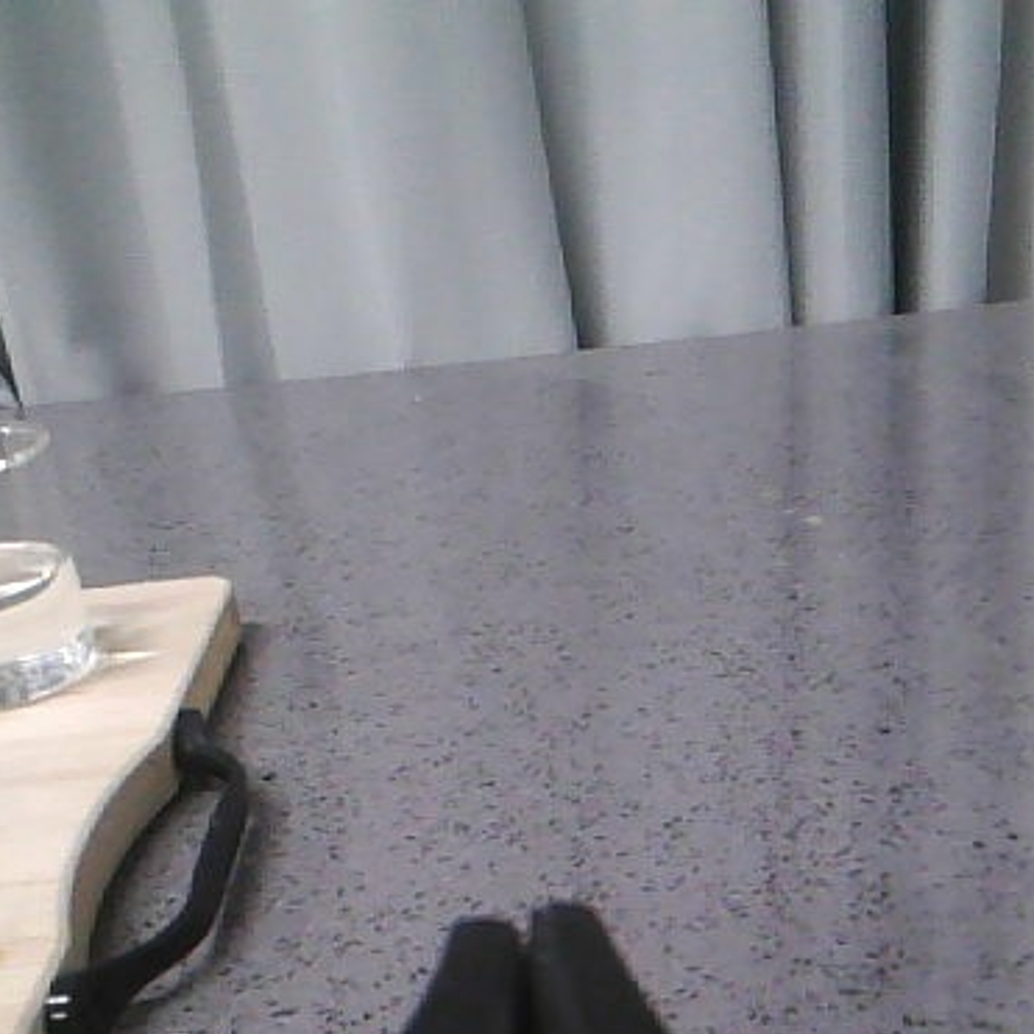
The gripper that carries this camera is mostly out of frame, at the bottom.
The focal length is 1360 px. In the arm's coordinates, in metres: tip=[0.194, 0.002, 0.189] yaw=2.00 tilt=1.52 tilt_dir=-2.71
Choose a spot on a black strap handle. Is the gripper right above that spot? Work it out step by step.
Black strap handle: pixel (215, 868)
Where the gripper would land: below the picture
Offset right in the picture ≈ -0.070 m
Offset up in the picture ≈ 0.140 m
Picture right, in the arm's axes = (cos(yaw), sin(yaw)) = (cos(2.00), sin(2.00)) = (-0.416, 0.909)
Picture up, in the arm's axes = (-sin(yaw), cos(yaw)) = (-0.909, -0.416)
Move = offset right × picture right + offset up × picture up = -0.070 × (-0.416, 0.909) + 0.140 × (-0.909, -0.416) = (-0.098, -0.122) m
Target = tip + move = (0.194, 0.002) + (-0.098, -0.122) = (0.096, -0.120) m
Distance to move = √((-0.098)² + (-0.122)²) = 0.156 m
Lined up (within 0.02 m)? 0.156 ≥ 0.02, so no
